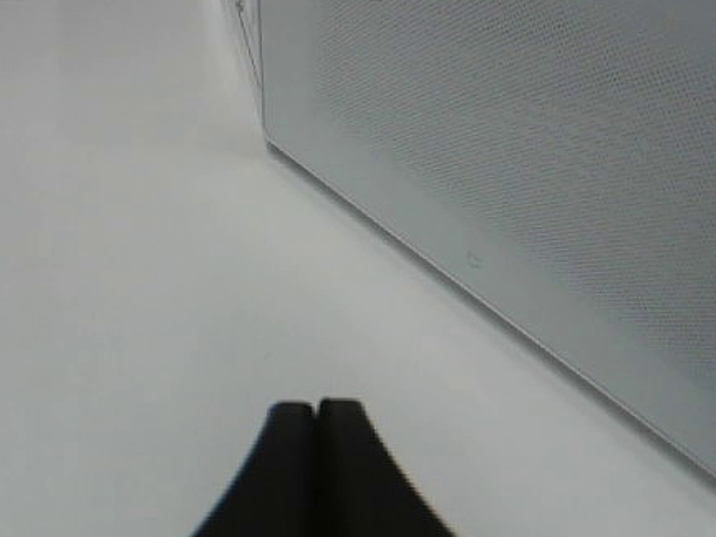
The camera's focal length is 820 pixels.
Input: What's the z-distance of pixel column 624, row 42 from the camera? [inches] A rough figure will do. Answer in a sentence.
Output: Pixel column 624, row 42 lies at roughly 12 inches from the camera.
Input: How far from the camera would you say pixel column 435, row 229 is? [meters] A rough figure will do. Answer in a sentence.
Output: In this image, the depth of pixel column 435, row 229 is roughly 0.46 meters.
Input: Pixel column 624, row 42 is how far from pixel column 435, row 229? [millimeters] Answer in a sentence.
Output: The straight-line distance between pixel column 435, row 229 and pixel column 624, row 42 is 175 millimeters.
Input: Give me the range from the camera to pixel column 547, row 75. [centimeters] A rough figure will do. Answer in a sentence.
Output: Relative to the camera, pixel column 547, row 75 sits at a depth of 34 centimeters.
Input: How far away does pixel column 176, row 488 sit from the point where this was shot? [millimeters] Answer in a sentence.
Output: The range from the camera to pixel column 176, row 488 is 381 millimeters.
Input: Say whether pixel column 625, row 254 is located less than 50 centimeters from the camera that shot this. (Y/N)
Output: Y
